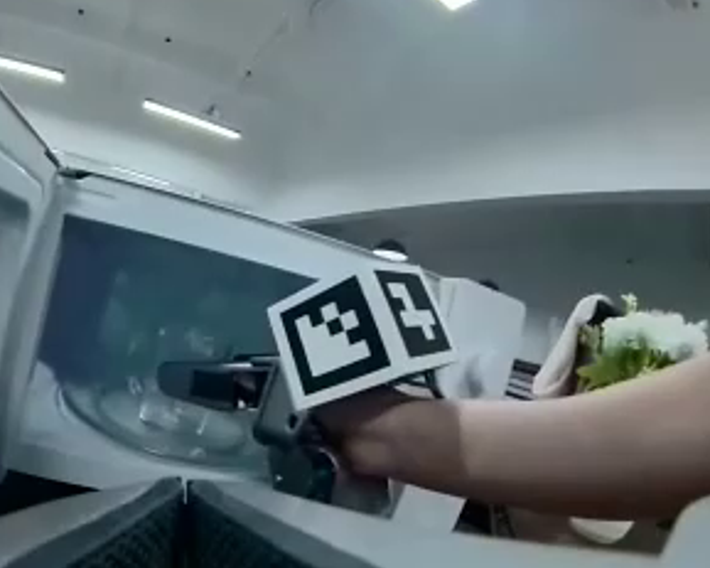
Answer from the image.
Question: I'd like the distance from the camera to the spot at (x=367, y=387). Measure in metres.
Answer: 0.20 metres

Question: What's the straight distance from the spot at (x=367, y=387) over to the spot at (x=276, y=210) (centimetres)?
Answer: 570 centimetres

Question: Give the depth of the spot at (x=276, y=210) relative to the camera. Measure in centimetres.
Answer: 565 centimetres

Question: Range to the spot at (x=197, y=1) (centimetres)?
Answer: 309 centimetres

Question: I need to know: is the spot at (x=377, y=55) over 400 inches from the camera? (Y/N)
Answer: N

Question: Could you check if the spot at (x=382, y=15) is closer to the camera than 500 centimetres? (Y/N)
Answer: Y

